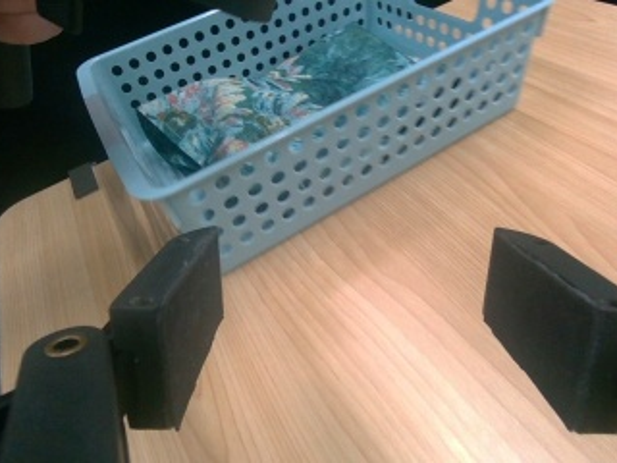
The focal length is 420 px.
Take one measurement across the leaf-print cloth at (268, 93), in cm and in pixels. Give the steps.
Actual span ~ 21.5 cm
Opposite edges: (154, 144), (384, 43)
Span in pixels = sqrt((384 - 154)**2 + (144 - 43)**2) = 251 px
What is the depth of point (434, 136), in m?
0.295
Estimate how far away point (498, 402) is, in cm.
19.2
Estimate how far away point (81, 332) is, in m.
0.068
